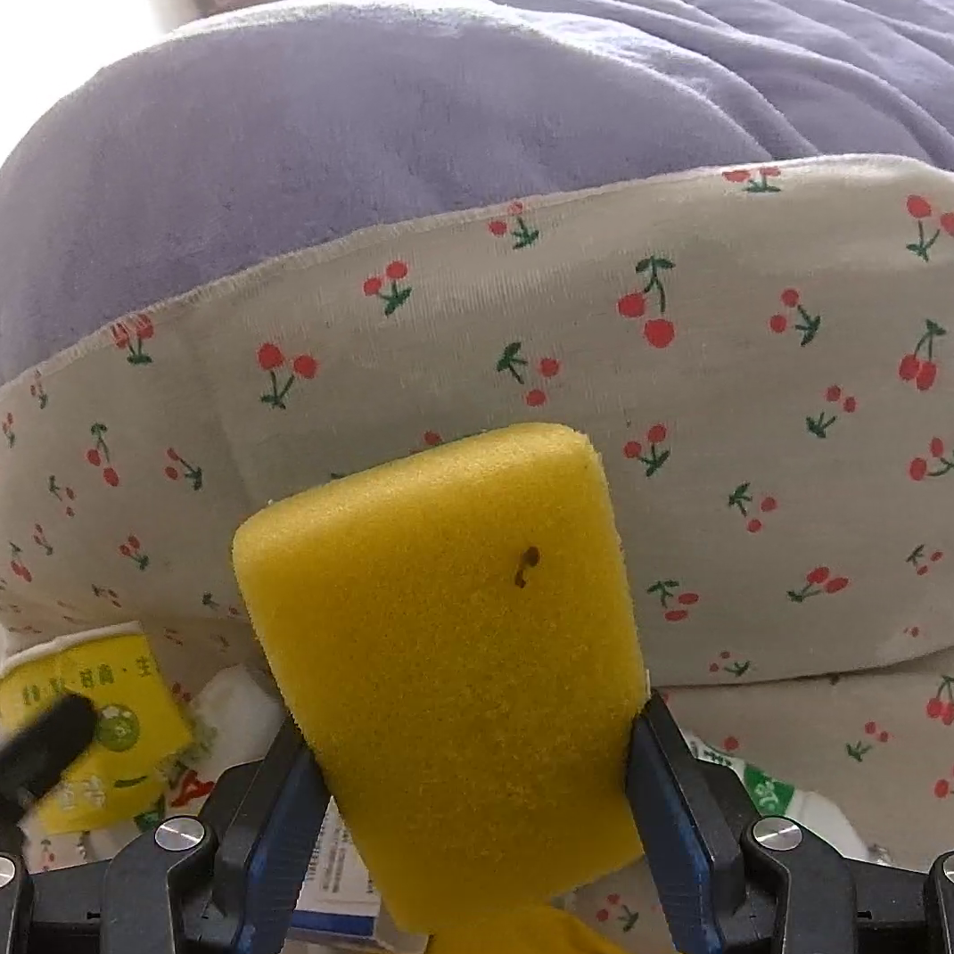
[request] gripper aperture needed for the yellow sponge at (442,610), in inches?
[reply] 2.3in
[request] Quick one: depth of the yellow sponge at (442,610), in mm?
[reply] 93mm
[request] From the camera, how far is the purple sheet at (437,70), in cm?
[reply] 15.1cm
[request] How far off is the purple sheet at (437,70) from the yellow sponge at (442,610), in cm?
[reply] 16.1cm
